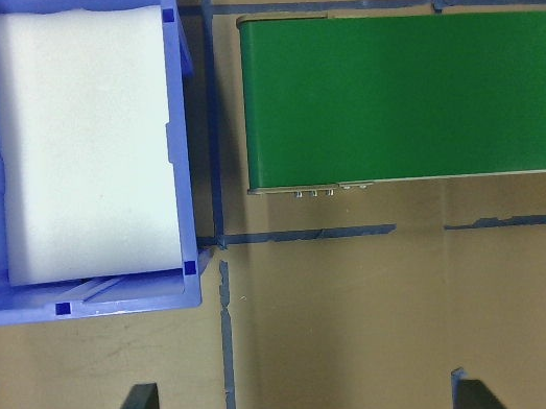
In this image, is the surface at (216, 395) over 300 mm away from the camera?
yes

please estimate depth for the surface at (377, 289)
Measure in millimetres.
about 501 mm

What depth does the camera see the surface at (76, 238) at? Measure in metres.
about 0.447 m

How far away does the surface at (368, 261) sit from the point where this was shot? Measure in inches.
about 19.7 in

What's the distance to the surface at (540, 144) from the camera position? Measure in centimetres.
about 44.1 cm

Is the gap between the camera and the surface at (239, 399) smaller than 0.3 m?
no

